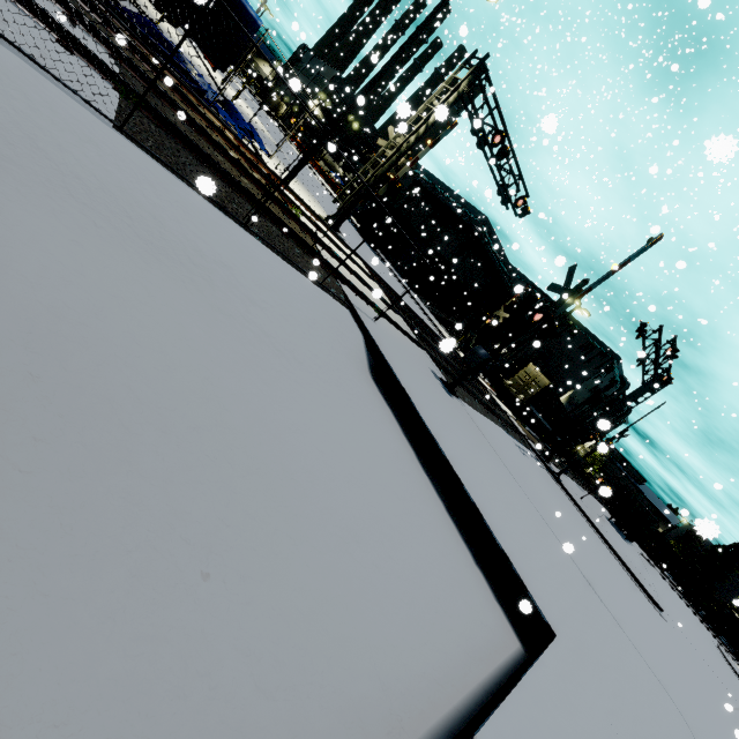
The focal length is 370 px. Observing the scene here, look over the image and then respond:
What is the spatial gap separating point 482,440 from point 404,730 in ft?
27.3

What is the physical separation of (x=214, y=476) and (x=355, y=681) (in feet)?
5.67

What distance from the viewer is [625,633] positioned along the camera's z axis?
798 centimetres

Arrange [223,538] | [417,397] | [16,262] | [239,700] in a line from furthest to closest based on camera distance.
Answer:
[417,397] > [16,262] > [223,538] > [239,700]

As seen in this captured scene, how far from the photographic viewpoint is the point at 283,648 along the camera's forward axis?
7.54 feet

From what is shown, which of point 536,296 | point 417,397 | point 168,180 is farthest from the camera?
point 536,296

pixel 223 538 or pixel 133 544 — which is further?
pixel 223 538

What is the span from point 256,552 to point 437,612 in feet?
7.56

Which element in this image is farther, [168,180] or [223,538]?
[168,180]

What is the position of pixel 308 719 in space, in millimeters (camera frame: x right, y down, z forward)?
(-347, 2006, 2115)

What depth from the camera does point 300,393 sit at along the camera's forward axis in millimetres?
4758

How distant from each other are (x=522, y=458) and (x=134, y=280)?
1776 cm

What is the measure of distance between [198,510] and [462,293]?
47179 millimetres

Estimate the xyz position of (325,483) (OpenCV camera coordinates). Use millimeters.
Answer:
(-460, 1177, 3824)

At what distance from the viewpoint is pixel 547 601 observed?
5.38 meters

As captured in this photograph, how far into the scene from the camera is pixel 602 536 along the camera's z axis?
69.5 ft

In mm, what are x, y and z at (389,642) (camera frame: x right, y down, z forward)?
(165, 2230, 3018)

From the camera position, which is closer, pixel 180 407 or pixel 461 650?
pixel 180 407

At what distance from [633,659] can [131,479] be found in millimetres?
9414

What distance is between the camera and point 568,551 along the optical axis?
2.62 metres

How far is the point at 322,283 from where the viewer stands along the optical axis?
8.44 m

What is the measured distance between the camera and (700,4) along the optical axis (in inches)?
221

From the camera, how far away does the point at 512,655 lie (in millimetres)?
4484
